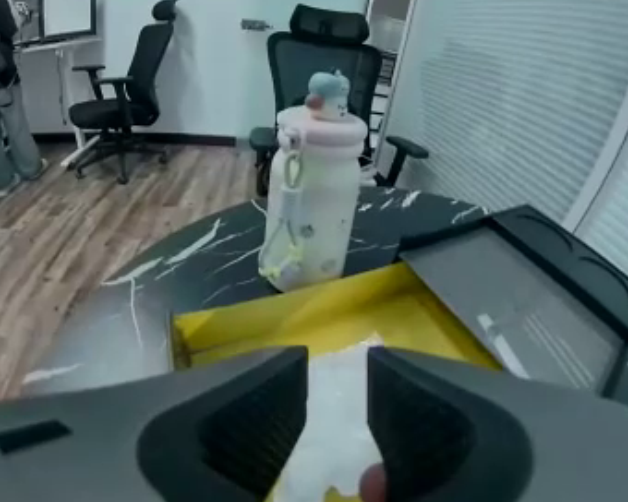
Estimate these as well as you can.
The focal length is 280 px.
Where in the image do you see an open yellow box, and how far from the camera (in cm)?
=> (270, 327), 23 cm
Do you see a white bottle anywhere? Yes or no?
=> yes
